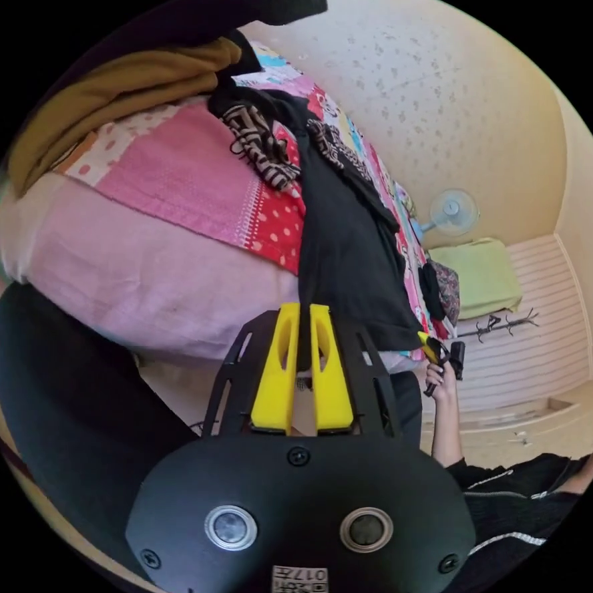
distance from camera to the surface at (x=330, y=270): 9.4 inches
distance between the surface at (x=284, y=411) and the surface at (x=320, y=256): 7.7 inches
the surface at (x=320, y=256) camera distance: 9.1 inches
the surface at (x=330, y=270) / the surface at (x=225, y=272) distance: 5.4 inches
